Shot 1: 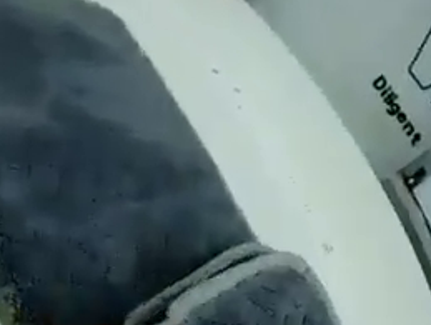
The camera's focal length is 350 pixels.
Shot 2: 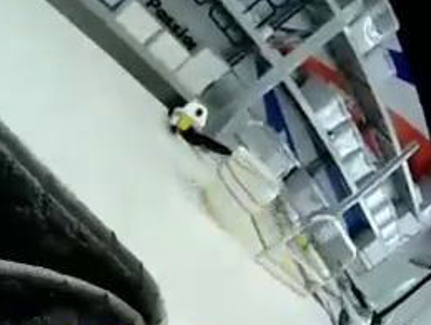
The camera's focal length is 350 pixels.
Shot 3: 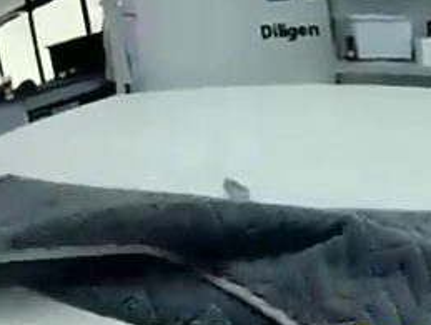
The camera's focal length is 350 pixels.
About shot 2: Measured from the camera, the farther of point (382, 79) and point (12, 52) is point (382, 79).
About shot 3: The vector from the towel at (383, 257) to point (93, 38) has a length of 399 cm.
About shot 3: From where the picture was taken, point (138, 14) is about 280 cm away.
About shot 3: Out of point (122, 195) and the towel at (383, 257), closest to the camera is the towel at (383, 257).
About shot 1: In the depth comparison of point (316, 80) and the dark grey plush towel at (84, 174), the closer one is the dark grey plush towel at (84, 174).
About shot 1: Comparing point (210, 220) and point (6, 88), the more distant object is point (210, 220).
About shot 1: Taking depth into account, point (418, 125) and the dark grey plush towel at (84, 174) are 255 cm apart.
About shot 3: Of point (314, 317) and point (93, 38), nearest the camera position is point (314, 317).
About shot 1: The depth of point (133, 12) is 35 cm.
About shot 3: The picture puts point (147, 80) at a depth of 296 cm.
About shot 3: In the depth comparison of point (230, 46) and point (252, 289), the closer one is point (252, 289).
